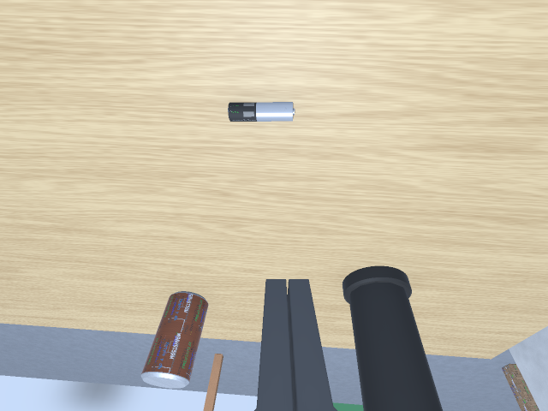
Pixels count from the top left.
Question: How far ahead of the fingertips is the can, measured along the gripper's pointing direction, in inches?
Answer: 4.9

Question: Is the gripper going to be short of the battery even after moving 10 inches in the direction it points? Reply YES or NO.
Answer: NO

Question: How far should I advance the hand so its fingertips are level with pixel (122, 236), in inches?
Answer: 7.6

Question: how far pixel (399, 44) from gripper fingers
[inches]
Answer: 7.1

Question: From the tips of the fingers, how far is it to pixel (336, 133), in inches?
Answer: 6.5

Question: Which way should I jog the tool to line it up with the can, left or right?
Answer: left

